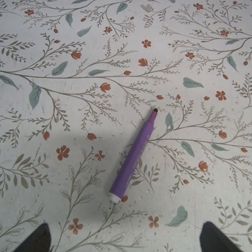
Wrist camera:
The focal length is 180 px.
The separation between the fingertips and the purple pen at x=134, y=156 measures 11.5 centimeters.
